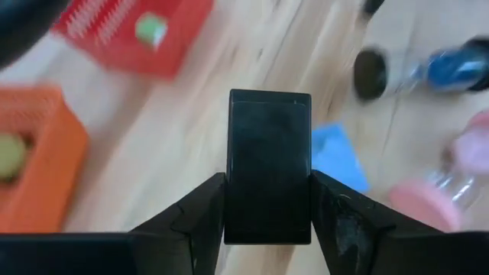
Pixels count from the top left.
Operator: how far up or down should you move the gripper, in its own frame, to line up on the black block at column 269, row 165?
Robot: 1.1 cm up
